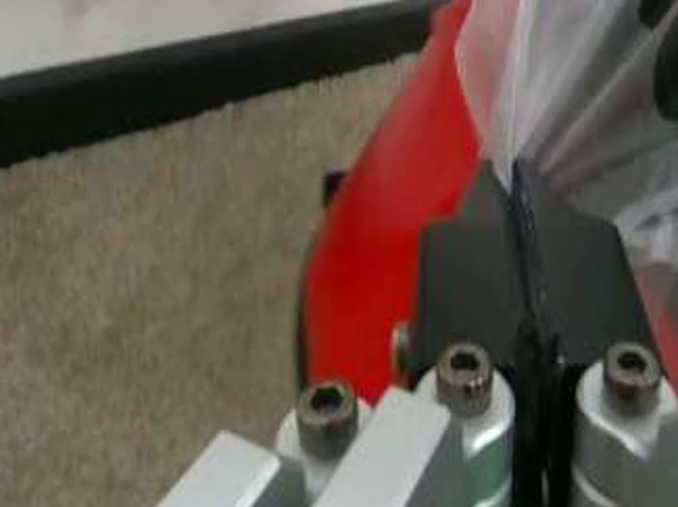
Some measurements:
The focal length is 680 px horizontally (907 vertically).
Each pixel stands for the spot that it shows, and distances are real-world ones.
A straight line from pixel (136, 455) to pixel (282, 105) would be 22.5 centimeters long.
The scene depth at pixel (380, 3) is 53.5 centimeters.
In the real scene, pixel (236, 170) and pixel (378, 478) are separated by 43.2 centimeters, point to point.
